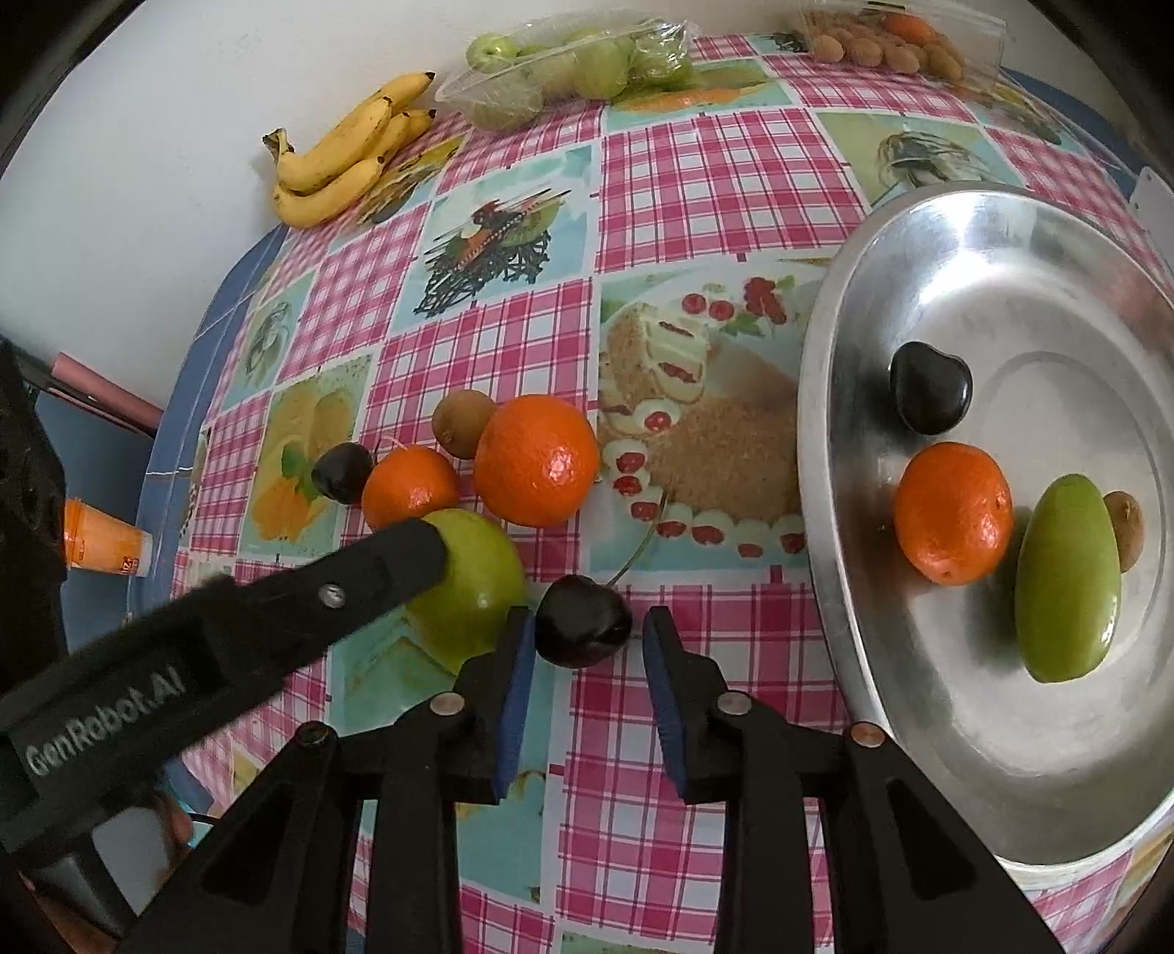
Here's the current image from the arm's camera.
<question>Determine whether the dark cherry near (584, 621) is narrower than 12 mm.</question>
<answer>Nope.</answer>
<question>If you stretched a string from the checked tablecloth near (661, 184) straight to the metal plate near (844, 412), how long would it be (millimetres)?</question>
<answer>Approx. 152 mm.</answer>
